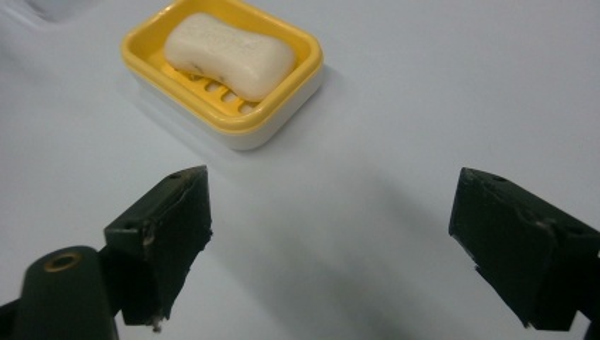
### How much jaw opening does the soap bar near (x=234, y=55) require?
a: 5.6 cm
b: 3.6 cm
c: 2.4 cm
b: 3.6 cm

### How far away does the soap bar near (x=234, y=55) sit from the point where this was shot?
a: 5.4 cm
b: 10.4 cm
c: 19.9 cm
c: 19.9 cm

